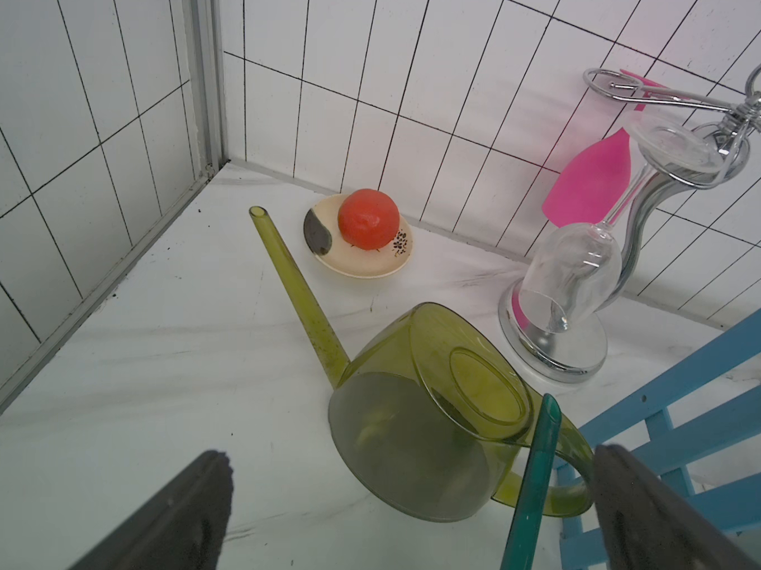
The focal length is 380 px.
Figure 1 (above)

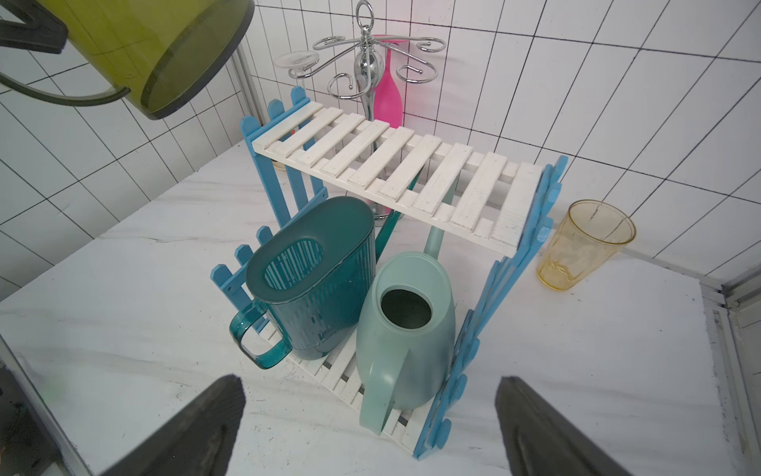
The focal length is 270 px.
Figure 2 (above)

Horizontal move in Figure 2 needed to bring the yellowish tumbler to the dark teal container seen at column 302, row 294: left.
